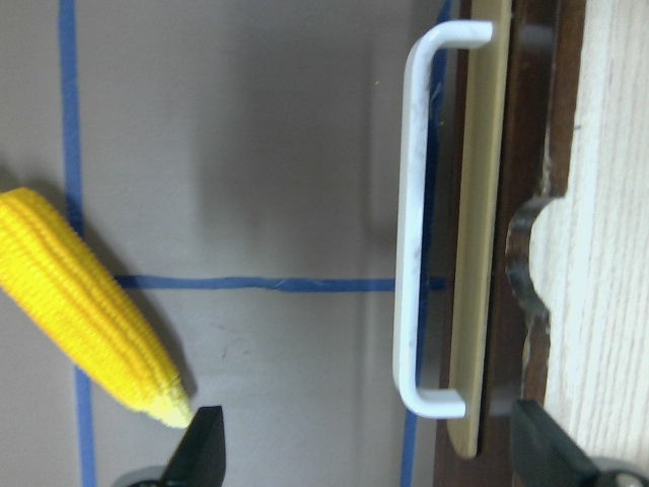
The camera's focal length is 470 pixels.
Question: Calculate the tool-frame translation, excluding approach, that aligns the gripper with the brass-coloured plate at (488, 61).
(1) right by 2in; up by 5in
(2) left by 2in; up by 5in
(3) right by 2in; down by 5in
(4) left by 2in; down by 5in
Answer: (1)

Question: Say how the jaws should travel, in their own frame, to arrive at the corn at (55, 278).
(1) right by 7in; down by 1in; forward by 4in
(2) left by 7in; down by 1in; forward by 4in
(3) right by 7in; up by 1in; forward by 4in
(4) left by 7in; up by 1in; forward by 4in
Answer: (4)

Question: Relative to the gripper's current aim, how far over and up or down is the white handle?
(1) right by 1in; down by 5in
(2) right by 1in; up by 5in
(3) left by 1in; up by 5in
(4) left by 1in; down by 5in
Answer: (2)

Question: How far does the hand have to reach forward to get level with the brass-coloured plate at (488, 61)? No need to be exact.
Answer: 1in

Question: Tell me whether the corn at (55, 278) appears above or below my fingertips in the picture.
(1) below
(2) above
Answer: (2)

